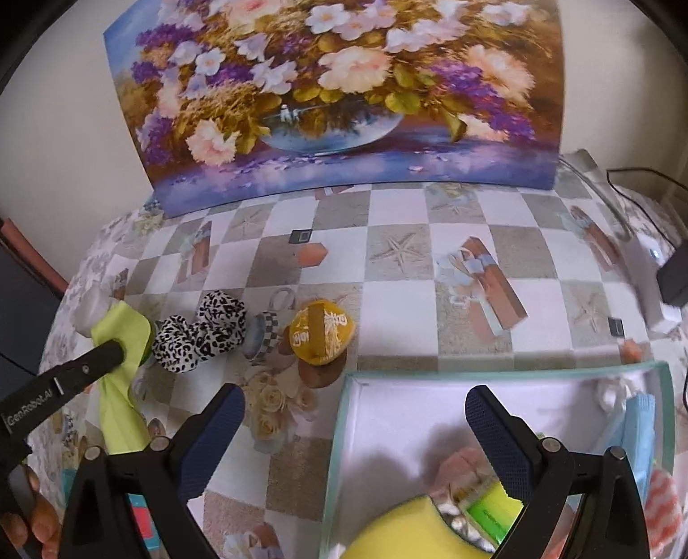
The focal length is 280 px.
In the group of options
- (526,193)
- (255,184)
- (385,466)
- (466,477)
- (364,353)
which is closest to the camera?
(466,477)

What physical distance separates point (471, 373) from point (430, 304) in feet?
0.24

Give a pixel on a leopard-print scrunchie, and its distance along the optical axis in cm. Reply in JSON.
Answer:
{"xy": [204, 331], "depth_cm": 22.3}

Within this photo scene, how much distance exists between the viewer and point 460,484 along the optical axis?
120 mm

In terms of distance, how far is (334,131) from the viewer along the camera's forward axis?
289mm

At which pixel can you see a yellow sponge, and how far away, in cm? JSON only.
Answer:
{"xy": [392, 537], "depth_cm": 9.7}

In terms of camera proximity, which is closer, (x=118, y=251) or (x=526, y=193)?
(x=526, y=193)

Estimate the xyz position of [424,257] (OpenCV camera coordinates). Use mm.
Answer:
(74, -21, 246)

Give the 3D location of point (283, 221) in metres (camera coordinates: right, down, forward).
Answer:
(-0.072, -0.070, 0.318)

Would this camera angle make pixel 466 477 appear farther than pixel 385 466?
No

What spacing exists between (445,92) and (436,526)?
14.53 inches

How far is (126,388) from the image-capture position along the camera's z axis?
12.5cm

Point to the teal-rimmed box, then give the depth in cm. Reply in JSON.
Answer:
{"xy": [343, 420], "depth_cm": 16.1}

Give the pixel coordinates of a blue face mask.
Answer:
[634, 420]

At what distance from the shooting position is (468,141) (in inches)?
10.45

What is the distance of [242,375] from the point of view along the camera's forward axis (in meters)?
0.22

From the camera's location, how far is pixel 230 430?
0.08m

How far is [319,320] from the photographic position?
0.704 feet

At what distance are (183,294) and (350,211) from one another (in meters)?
0.22

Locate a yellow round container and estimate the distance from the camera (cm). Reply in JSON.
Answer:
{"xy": [320, 333], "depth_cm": 20.8}

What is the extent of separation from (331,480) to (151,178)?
0.48 metres

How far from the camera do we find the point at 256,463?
0.568ft
